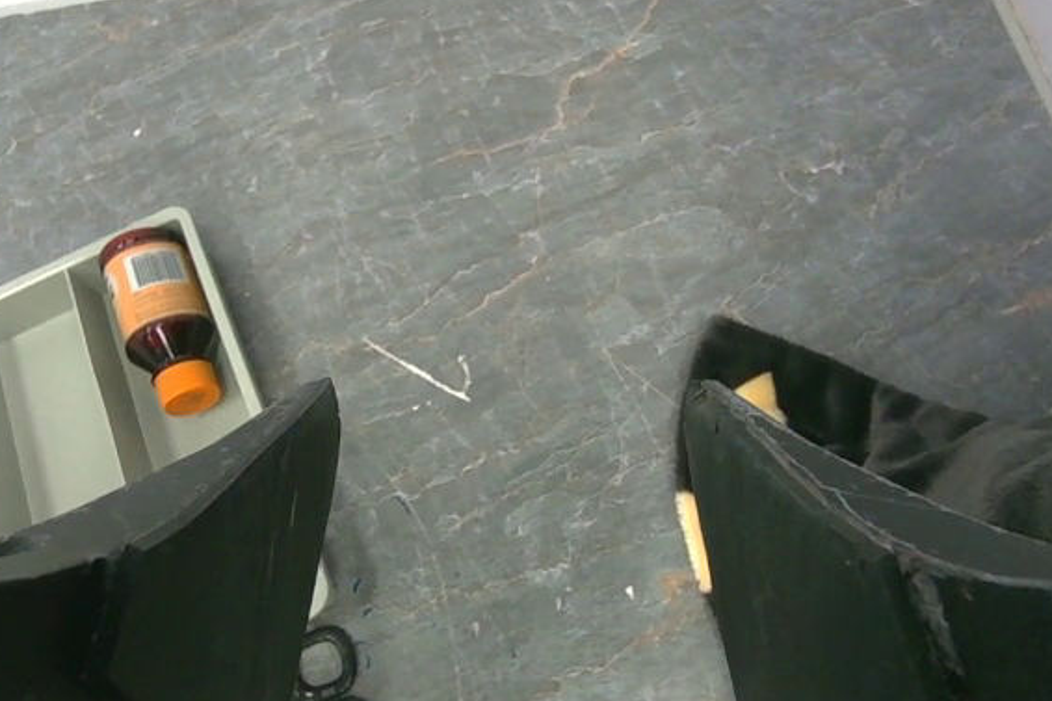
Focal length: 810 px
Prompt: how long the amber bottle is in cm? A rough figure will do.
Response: 10 centimetres

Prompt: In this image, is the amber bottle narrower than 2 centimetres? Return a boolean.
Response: false

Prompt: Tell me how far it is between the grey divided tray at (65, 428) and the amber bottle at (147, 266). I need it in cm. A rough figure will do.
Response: 10 centimetres

